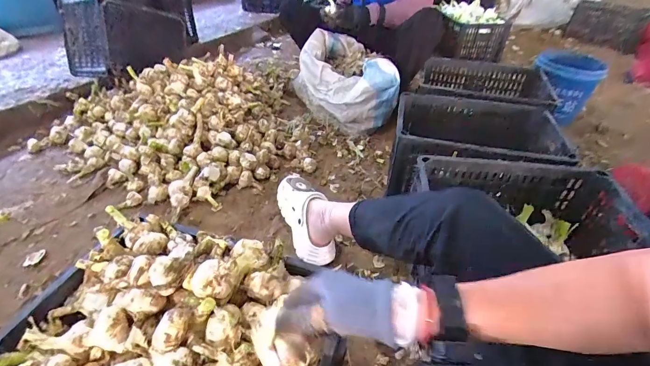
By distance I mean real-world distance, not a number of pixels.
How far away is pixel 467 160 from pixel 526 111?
0.50 meters

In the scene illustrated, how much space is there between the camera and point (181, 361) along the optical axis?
1.337ft

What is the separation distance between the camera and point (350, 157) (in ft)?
3.95

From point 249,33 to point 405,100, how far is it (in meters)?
1.93

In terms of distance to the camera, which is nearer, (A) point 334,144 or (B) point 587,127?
(A) point 334,144

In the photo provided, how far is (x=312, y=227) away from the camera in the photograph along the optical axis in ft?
2.65

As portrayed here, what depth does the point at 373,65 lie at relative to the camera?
3.852ft

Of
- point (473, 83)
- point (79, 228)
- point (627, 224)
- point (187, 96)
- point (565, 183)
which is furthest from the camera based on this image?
point (473, 83)

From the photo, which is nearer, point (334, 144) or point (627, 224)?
point (627, 224)

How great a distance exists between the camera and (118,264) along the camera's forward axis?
505 millimetres

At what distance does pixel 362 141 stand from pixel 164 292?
0.93m

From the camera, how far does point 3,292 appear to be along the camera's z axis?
0.76m

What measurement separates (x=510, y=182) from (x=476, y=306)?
60.8 centimetres

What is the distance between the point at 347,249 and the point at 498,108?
71.6 cm

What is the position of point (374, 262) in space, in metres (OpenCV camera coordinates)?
(0.124, 0.199, 0.822)

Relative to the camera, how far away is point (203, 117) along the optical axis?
3.847 feet

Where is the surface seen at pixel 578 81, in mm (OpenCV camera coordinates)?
(1024, -409, 1329)

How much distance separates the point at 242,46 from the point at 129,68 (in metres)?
1.30

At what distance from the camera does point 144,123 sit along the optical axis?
118.8 centimetres

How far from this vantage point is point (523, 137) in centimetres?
115.0

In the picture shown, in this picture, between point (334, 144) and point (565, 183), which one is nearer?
point (565, 183)

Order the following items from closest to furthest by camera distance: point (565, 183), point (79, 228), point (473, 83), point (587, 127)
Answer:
point (565, 183)
point (79, 228)
point (473, 83)
point (587, 127)

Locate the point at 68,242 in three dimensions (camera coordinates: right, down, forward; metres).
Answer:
(-0.686, 0.159, 0.881)
